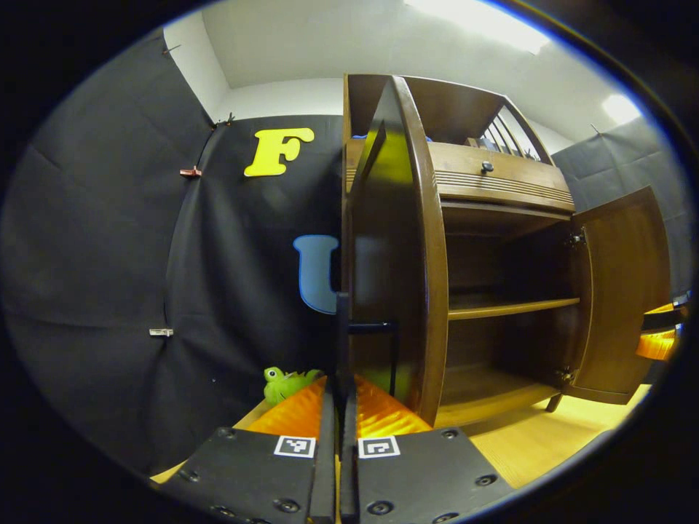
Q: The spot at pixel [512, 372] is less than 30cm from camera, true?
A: no
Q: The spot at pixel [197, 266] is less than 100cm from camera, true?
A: yes
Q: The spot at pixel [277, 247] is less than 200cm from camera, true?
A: yes
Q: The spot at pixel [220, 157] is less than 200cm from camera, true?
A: yes
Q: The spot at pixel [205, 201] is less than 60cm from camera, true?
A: no
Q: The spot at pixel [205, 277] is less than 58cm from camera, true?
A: no
